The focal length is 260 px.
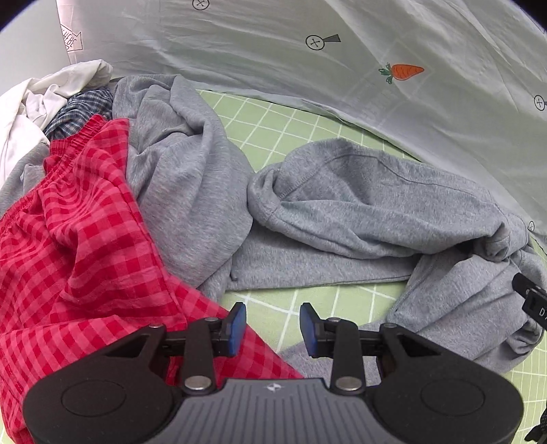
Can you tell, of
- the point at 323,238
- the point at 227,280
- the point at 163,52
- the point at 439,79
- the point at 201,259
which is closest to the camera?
the point at 201,259

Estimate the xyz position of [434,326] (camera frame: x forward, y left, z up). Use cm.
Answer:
(20.5, -15.9, -8.0)

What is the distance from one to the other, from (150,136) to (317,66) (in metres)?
0.278

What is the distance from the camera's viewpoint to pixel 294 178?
23.6cm

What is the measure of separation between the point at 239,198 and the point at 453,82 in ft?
1.251

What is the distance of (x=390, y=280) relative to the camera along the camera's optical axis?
239 mm

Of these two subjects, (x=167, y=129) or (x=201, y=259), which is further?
(x=167, y=129)

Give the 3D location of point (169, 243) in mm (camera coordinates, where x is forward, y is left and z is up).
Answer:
(178, 77, 1)

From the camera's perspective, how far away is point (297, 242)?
241 millimetres

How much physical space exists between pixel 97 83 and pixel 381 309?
0.568 m

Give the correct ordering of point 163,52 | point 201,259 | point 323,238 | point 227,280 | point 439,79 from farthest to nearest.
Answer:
point 163,52 > point 439,79 > point 323,238 > point 227,280 > point 201,259

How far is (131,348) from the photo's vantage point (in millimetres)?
75

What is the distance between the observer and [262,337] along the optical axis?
0.199m

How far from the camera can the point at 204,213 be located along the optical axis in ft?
0.619

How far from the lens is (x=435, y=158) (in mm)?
371

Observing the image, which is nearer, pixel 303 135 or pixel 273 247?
pixel 273 247

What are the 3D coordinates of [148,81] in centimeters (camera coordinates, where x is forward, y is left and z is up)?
(26.7, 17.2, 22.6)

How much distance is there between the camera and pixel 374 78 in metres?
0.314

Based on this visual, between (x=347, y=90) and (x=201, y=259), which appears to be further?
(x=347, y=90)

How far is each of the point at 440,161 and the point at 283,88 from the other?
30.9cm

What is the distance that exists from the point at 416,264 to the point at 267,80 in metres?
0.363

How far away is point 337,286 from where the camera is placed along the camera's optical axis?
233mm

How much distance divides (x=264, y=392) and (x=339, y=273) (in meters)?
0.192
